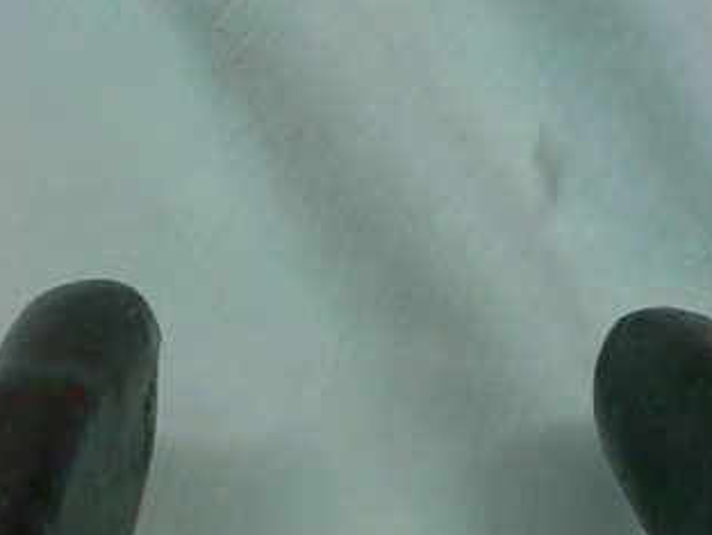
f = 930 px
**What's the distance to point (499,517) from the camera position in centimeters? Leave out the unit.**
13.7

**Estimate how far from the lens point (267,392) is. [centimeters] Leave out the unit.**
14.7

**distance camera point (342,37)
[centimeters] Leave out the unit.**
17.6

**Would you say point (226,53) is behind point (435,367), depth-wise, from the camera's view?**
Yep.

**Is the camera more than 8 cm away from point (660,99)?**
Yep.

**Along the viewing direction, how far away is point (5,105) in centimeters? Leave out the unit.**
17.2

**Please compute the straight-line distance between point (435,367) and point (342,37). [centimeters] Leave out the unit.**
6.8

